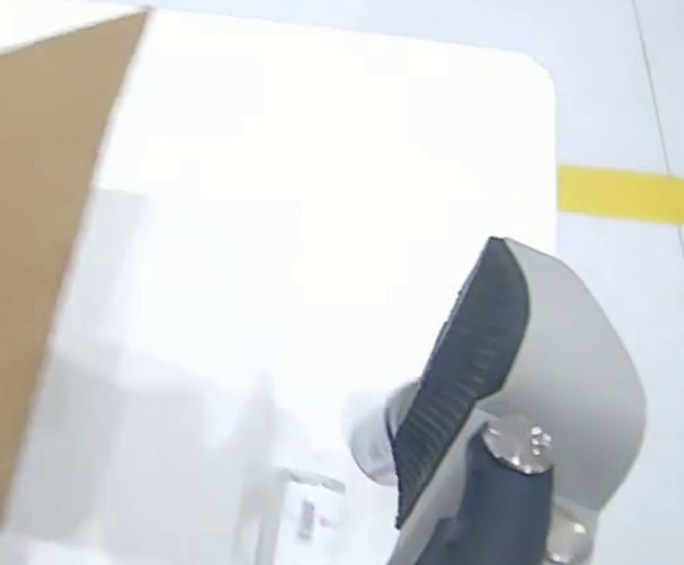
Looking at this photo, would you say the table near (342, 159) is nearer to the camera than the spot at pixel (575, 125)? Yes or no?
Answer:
Yes
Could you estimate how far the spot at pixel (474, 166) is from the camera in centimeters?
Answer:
46.8 cm
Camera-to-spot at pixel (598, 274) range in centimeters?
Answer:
111.7 cm
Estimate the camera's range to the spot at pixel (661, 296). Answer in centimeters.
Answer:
111.6 cm
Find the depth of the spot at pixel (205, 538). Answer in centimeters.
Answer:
36.0 cm
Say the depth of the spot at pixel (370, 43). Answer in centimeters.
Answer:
49.3 cm
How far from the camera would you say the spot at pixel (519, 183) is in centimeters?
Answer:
47.0 cm
